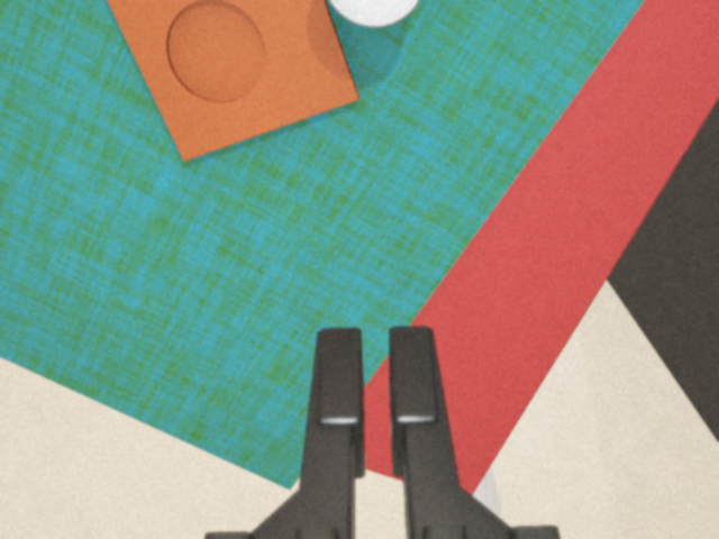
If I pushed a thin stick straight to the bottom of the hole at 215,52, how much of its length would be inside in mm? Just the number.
5
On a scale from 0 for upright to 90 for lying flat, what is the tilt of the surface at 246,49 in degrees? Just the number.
90
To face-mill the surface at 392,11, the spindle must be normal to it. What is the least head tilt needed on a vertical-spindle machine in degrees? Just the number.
0
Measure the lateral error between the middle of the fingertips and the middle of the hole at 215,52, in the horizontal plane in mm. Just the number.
87
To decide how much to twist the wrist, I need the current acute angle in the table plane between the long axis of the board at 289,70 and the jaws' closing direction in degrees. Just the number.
72
